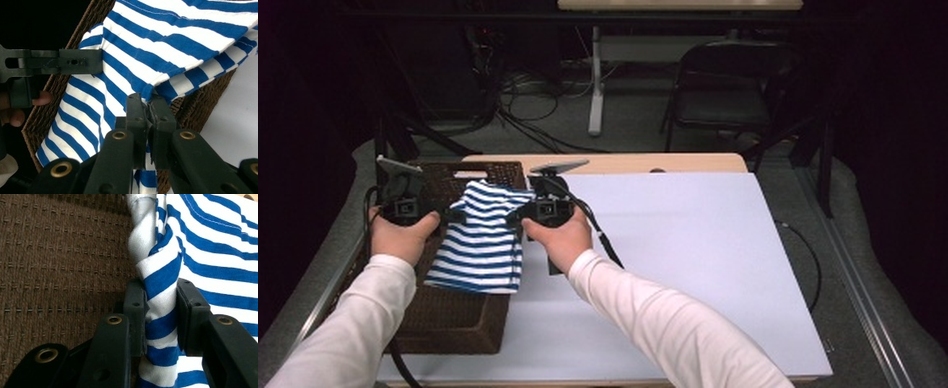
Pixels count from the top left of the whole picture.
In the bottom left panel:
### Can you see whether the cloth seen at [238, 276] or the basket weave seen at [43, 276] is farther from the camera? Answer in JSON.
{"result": "basket weave"}

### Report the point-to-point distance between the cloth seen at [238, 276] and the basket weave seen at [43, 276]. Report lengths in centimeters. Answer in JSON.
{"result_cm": 21.3}

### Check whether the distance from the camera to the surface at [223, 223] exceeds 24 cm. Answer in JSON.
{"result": false}

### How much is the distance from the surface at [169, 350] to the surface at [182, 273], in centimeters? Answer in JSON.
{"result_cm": 5.1}

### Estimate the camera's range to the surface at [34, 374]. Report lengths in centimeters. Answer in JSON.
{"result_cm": 5.4}

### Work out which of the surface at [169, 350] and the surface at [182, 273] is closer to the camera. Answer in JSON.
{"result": "surface at [169, 350]"}

